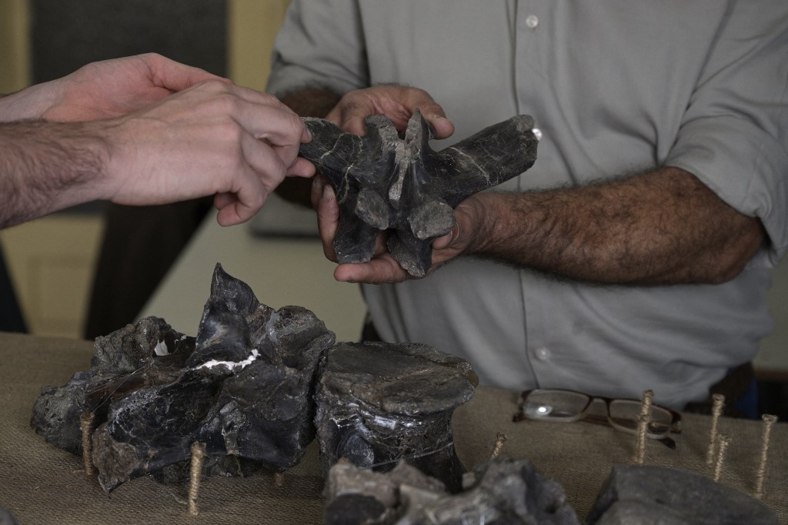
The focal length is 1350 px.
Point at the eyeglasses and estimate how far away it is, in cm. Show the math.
Pixel: (582, 403)
Opposite edges: (519, 400), (680, 424)
Size in the image = √((680 - 519)² + (424 - 400)²) = 163 px
True size ≈ 14.3 cm
Distance = focal length · true size / size in the image = 1350 · 14.3 / 163 = 118.4 cm
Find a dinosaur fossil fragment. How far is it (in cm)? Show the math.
Pixel: (195, 390)
Opposite edges: (36, 430), (332, 342)
Size in the image = √((332 - 36)² + (430 - 342)²) = 309 px
True size ≈ 23.1 cm
Distance = focal length · true size / size in the image = 1350 · 23.1 / 309 = 100.9 cm
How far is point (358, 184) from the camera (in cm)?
105.9
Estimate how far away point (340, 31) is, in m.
1.43
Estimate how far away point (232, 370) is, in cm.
99.8
